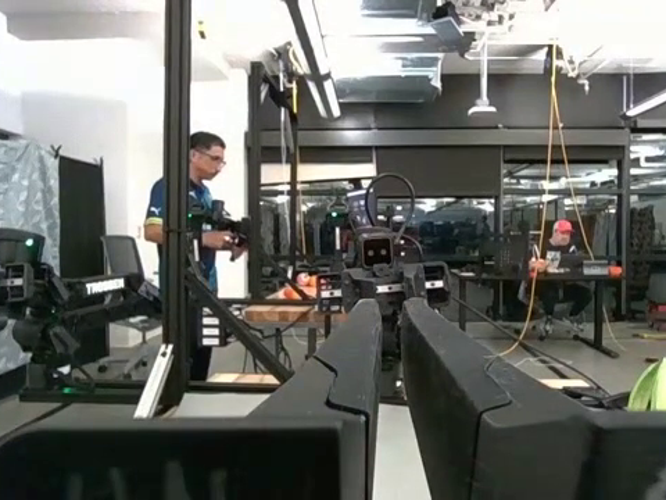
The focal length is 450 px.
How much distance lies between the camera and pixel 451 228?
444.8cm

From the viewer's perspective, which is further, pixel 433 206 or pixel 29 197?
pixel 433 206

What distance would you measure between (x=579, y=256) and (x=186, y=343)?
3.980 metres

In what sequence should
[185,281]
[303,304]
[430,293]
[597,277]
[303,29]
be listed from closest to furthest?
[430,293] → [185,281] → [303,304] → [303,29] → [597,277]

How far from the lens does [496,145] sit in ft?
14.557

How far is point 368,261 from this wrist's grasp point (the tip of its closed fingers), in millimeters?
530

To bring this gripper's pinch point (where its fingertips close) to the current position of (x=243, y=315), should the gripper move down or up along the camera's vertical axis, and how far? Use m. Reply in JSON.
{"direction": "down", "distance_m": 0.245}

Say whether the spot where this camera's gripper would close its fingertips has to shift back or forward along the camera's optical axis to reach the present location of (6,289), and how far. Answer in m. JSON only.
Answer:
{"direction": "forward", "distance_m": 0.611}

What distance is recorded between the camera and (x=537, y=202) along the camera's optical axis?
4423 mm

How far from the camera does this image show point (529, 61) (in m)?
4.128

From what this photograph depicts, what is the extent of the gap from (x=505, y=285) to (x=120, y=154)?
367.6 centimetres

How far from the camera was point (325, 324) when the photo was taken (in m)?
0.620

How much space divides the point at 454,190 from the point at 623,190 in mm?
1719

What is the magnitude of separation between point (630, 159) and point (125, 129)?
481.3cm

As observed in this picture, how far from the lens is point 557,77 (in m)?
4.379

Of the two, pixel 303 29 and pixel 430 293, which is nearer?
pixel 430 293

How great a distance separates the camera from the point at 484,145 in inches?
174.95

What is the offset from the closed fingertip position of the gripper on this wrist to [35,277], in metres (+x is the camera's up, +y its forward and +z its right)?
(-0.026, 0.640, -0.494)

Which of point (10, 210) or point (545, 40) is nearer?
point (10, 210)

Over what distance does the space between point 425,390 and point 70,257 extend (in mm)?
4128

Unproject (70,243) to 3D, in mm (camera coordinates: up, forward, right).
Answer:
(50, 3657, -2066)

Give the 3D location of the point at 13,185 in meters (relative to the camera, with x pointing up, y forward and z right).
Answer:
(0.453, 3.262, -2.237)

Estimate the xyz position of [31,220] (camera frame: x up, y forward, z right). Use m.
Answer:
(0.218, 3.384, -2.191)

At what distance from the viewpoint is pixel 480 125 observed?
4.451 meters

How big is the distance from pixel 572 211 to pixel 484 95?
146.4cm

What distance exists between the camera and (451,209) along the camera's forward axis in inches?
175.30

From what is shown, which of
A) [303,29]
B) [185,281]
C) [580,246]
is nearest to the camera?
[185,281]
